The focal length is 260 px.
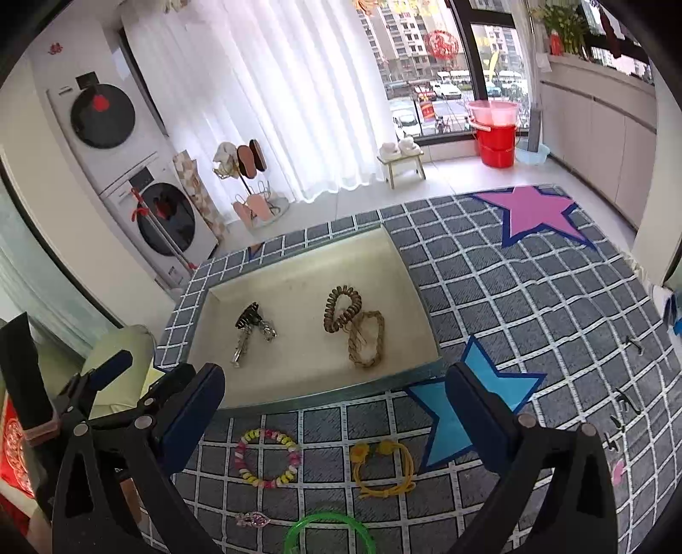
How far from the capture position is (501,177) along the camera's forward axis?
4.359ft

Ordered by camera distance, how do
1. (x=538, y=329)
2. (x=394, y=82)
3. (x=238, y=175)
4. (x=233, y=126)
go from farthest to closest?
1. (x=238, y=175)
2. (x=233, y=126)
3. (x=394, y=82)
4. (x=538, y=329)

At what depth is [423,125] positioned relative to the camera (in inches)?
61.47

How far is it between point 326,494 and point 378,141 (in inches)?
72.38

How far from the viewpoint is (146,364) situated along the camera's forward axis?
51.9 cm

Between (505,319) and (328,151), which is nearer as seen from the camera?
(505,319)

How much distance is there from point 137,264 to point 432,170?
6.117 feet

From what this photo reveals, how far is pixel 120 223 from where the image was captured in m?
1.029

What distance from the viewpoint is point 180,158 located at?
140.8cm

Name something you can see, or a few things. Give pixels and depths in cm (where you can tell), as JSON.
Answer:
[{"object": "green ring", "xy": [330, 533]}, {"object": "black clip", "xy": [248, 318], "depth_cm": 32.7}, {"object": "pastel bracelet", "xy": [269, 458]}, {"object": "checked mat", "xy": [533, 298], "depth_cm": 22.3}, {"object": "cream tray", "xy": [377, 284], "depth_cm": 31.5}]

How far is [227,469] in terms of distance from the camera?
20.9 centimetres

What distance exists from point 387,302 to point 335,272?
0.303 feet

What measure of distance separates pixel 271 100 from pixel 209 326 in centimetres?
164.1

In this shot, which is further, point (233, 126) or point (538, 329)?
point (233, 126)

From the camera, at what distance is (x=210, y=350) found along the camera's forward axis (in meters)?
0.332

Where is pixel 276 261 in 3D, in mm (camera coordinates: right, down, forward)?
(-82, -42, 370)

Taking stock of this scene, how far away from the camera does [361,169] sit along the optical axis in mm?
1706

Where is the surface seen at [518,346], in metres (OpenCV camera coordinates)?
(0.176, 0.053, 0.201)
